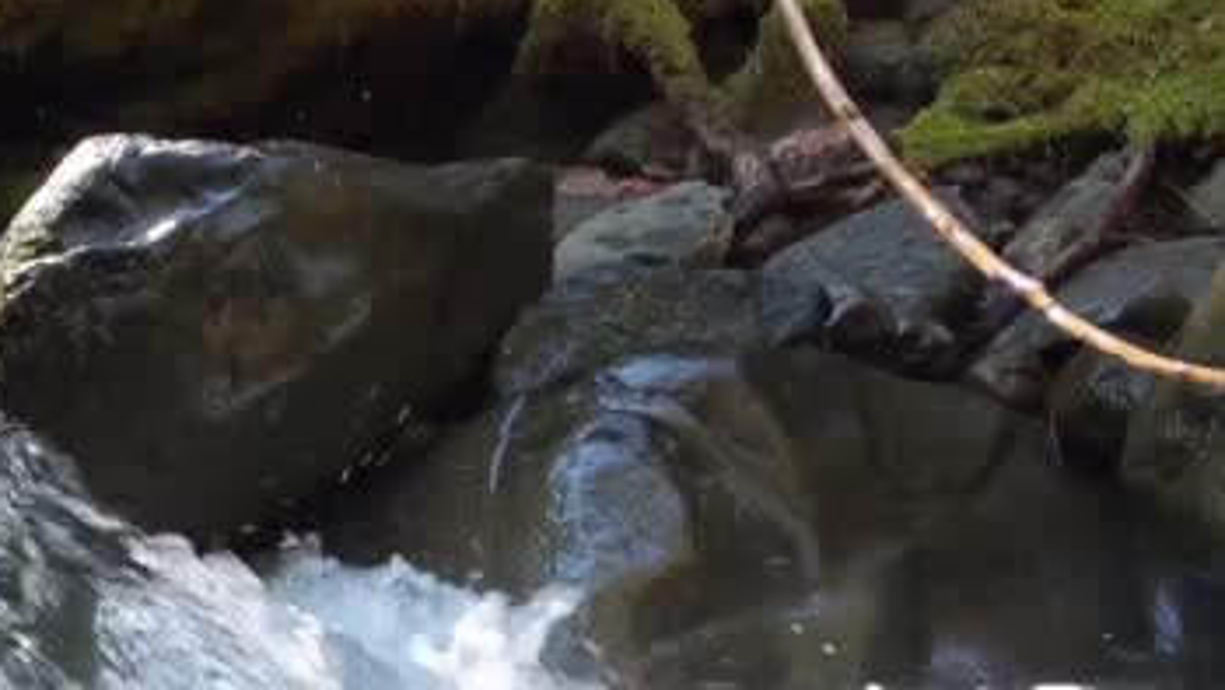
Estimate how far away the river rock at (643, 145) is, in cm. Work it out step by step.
Opposite edges: (586, 147), (704, 161)
True size ≈ 36.0 cm
Apparent size = √((704 − 586)² + (161 − 147)²) = 119 px
Focal length ≈ 2050 px
Depth = focal length × true size / apparent size = 2050 × 36.0 / 119 = 620.2 cm
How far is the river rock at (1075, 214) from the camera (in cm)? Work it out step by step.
Opposite edges: (1013, 263), (1129, 150)
True size ≈ 36.9 cm
Apparent size = √((1129 − 1013)² + (263 − 150)²) = 162 px
Depth = focal length × true size / apparent size = 2050 × 36.9 / 162 = 466.9 cm
